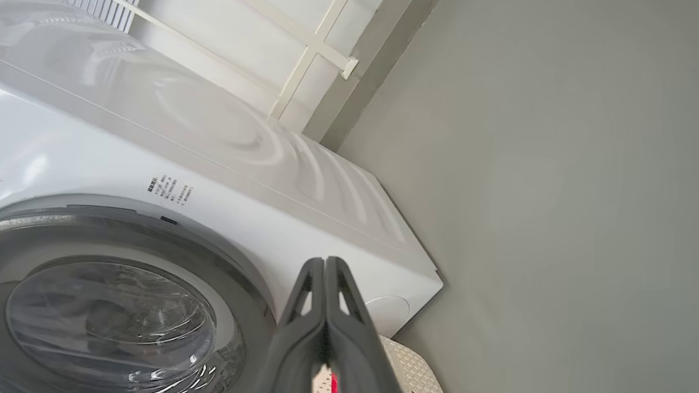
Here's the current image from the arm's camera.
the washing machine at <88, 145> distance to camera:
40 cm.
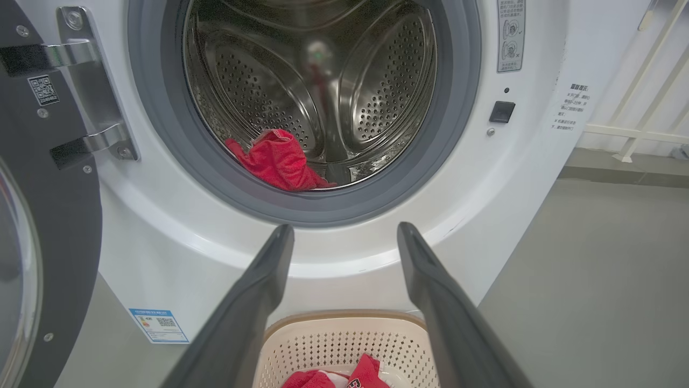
the machine at <344, 231> distance to camera:
38 cm.
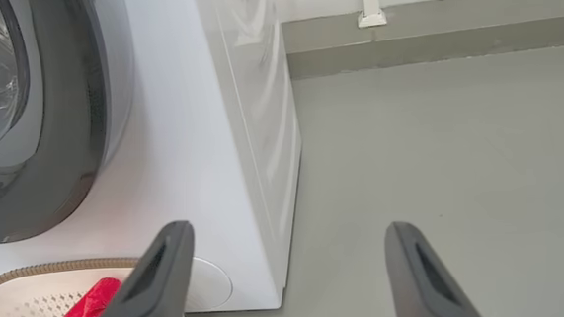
the point at <539, 60> distance to camera:
123 cm.
